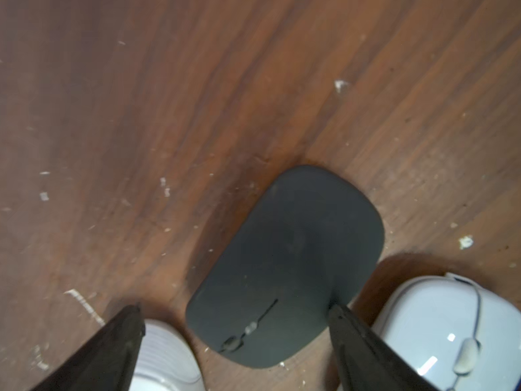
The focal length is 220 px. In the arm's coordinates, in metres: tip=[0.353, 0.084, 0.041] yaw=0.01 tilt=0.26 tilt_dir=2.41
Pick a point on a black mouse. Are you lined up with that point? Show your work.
Black mouse: at (291, 247)
Spot straight below the gripper: (240, 287)
Error right in the image ≈ 0.023 m
Error up in the image ≈ 0.025 m
Image right, in the arm's axes = (cos(yaw), sin(yaw)) = (cos(0.01), sin(0.01)) = (1.000, 0.010)
Image up, in the arm's axes = (-sin(yaw), cos(yaw)) = (-0.010, 1.000)
Move = error right · image right + error up · image up = 0.023 · (1.000, 0.010) + 0.025 · (-0.010, 1.000) = (0.023, 0.025) m
Target = tip + move = (0.353, 0.084) + (0.023, 0.025) = (0.376, 0.109) m
Distance to move = √(0.023² + 0.025²) = 0.034 m
Lined up (within 0.02 m)? 0.034 ≥ 0.02, so no
